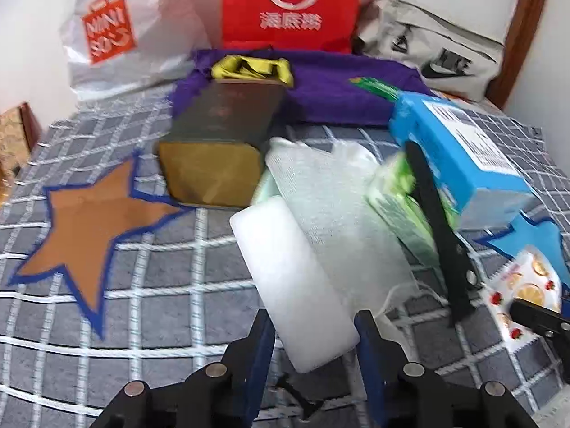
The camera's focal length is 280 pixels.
Knock the green sachet located at [376, 85] into the yellow pouch: which way does the yellow pouch go on camera, left or right?
=> left
In the picture, if the green sachet located at [376, 85] slid a little to the left, would the sideways gap between the green sachet located at [376, 85] and the yellow pouch widen?
=> no
In photo terms, if a rope tied to the grey checked cover located at [146, 339] is pulled rightwards, does the grey checked cover located at [146, 339] move away from the centre or toward the centre?
=> toward the centre
